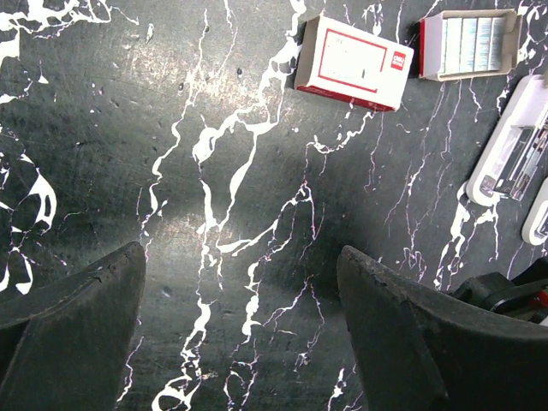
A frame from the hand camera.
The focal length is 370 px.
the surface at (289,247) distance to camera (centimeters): 24.7
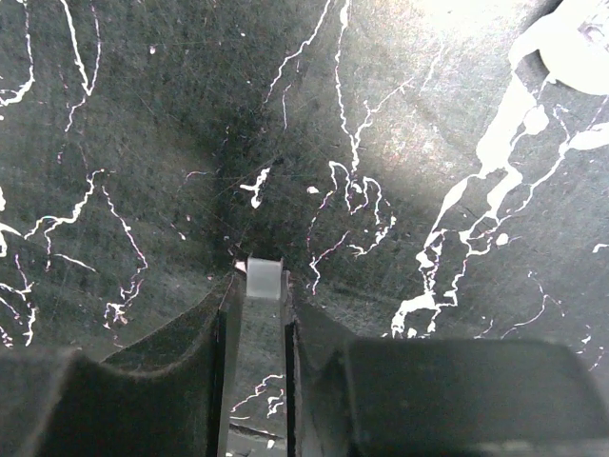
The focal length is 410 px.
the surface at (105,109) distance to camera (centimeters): 13.2
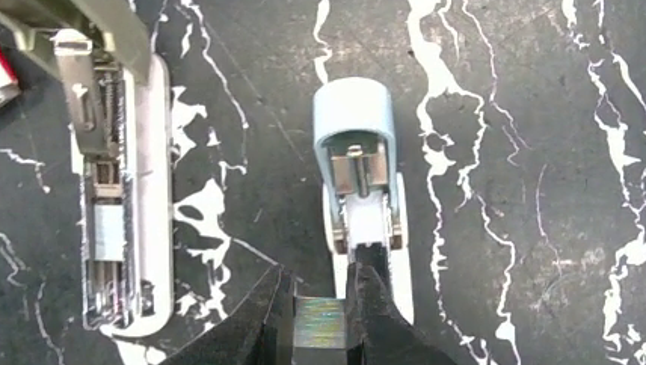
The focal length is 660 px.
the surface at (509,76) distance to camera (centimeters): 23.3
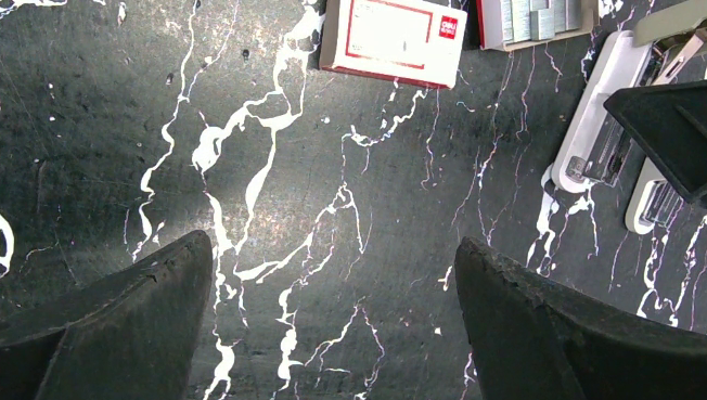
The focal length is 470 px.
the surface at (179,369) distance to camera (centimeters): 11.9
